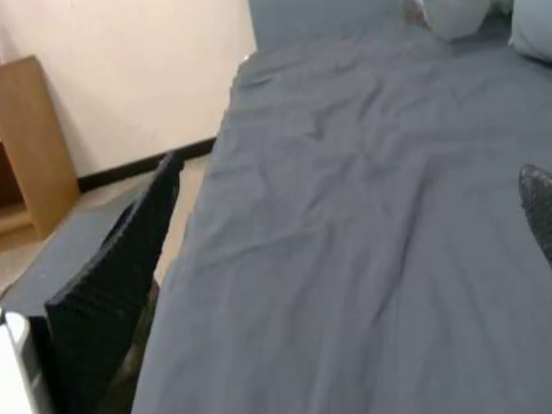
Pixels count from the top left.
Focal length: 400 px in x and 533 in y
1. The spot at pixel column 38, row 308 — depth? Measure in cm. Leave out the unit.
7.6
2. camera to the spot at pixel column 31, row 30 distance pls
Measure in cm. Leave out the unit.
148.6
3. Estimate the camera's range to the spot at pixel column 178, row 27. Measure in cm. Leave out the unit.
149.1
